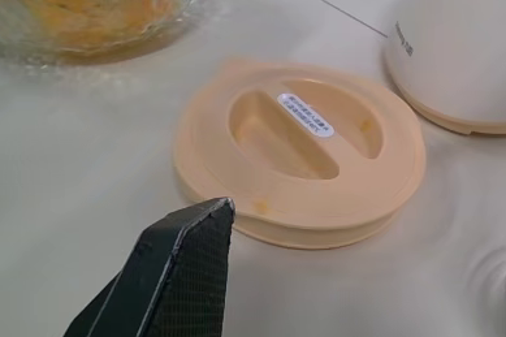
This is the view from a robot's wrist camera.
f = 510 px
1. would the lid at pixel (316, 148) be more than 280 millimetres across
no
